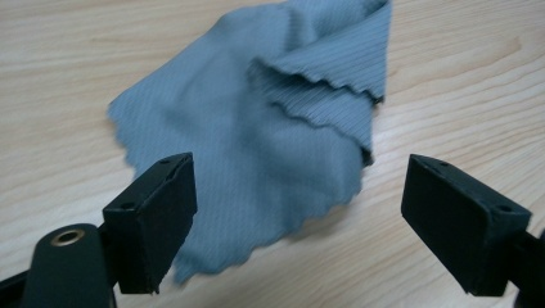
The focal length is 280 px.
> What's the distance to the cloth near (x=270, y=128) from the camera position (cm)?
I'd estimate 14.6 centimeters.
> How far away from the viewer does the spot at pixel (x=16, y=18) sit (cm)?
19.1 centimeters.
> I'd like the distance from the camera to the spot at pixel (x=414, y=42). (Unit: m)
It's about 0.221 meters away.
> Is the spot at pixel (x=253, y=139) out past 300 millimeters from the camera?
No.
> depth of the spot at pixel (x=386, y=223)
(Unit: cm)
13.8 centimeters.
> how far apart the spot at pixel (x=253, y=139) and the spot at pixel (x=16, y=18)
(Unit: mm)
roughly 192 millimeters
